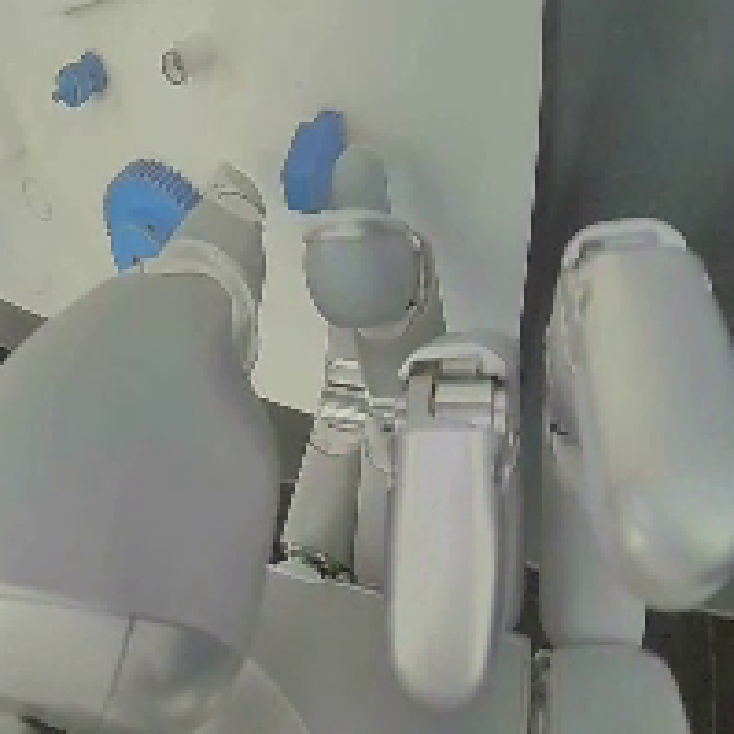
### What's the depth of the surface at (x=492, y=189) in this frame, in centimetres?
13.5 cm.

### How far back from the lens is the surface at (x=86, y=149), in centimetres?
18.5 cm.

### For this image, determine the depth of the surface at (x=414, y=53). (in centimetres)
11.9 cm.

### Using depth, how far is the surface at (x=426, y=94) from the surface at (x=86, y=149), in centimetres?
15.2 cm.

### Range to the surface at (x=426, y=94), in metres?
0.125 m.

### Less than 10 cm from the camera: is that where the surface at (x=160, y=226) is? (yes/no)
No.

